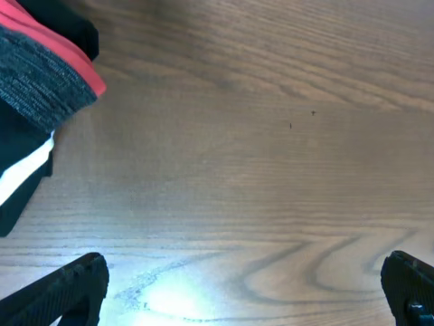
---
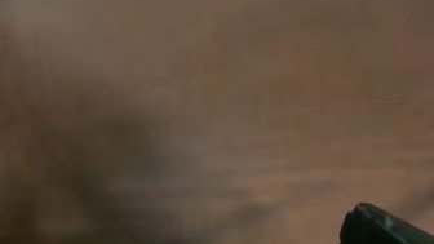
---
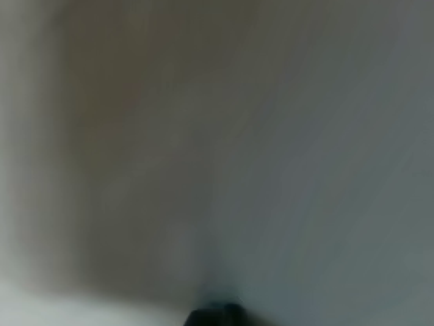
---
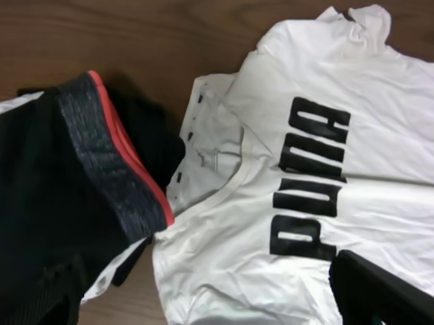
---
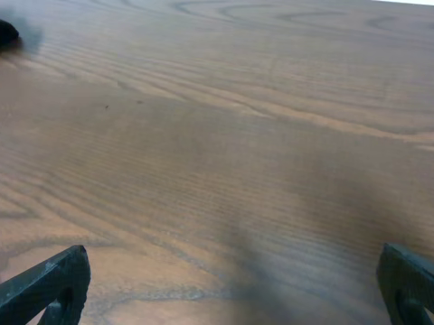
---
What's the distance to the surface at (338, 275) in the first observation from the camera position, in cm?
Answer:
37.0 cm.
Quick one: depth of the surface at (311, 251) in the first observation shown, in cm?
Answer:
The camera is 35.9 cm from the surface at (311, 251) in the first observation shown.
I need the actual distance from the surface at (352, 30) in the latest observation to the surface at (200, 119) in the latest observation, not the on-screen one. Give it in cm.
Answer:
Just about 28.3 cm.
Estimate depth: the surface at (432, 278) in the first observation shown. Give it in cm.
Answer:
I'd say 6.8 cm.
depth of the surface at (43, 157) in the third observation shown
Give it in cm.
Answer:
Looks like 9.3 cm.
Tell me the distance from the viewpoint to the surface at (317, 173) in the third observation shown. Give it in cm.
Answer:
8.1 cm, roughly.
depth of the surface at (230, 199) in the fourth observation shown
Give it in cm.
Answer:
37.4 cm or so.
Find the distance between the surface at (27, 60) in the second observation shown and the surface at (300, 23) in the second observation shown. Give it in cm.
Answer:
~18.1 cm
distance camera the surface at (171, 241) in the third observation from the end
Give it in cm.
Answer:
It's roughly 9.2 cm from the lens.
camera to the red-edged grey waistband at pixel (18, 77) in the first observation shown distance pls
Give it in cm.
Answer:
The red-edged grey waistband at pixel (18, 77) in the first observation shown sits about 16.2 cm away.
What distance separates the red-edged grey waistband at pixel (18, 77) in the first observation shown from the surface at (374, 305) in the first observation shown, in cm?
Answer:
Around 46.3 cm, point to point.
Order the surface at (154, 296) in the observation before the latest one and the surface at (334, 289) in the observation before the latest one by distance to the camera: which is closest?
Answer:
Going with the surface at (334, 289) in the observation before the latest one.
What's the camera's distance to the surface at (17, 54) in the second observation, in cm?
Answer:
About 23.2 cm from the camera.
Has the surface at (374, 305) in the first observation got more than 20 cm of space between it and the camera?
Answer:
Yes.
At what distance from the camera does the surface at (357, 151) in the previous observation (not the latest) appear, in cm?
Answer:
Estimated at 40.6 cm.
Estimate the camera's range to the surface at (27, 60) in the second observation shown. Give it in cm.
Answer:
23.1 cm from the camera.
